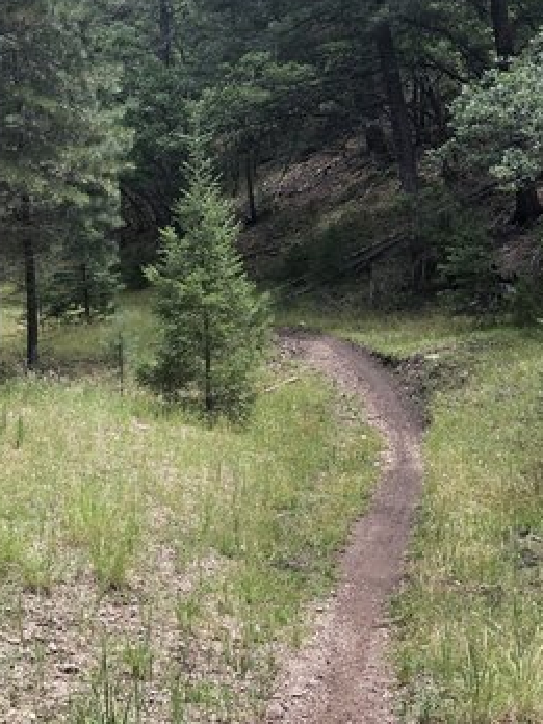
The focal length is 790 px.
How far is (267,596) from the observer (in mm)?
7110

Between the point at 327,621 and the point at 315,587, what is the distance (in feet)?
2.10

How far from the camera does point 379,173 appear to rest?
1251 inches

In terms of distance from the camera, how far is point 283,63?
24.5m

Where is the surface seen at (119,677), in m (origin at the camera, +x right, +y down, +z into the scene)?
(-0.97, 1.98, 5.16)

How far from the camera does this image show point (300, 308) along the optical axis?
25.8 metres

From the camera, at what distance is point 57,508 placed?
7355 mm

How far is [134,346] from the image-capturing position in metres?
21.8

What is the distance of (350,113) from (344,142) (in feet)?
22.2

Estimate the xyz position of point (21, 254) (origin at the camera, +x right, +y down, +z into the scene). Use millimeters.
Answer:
(-6500, -2790, 20049)

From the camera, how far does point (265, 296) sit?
1519 cm

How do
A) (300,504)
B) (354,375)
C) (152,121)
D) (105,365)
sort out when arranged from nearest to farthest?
(300,504)
(354,375)
(105,365)
(152,121)

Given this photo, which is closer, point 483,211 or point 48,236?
point 48,236

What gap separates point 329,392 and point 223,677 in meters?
11.0

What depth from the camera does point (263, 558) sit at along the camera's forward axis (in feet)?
26.3

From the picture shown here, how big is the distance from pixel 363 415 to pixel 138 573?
28.2 ft

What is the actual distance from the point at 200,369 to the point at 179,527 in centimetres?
649

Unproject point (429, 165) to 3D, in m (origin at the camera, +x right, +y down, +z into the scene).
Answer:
(5.85, -7.31, 29.10)

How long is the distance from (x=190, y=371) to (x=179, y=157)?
24.5 metres

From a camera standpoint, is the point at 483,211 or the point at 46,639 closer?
the point at 46,639

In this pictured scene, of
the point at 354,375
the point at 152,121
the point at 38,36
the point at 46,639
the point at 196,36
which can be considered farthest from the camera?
the point at 152,121

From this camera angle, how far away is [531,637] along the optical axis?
20.0 feet

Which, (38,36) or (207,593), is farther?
(38,36)
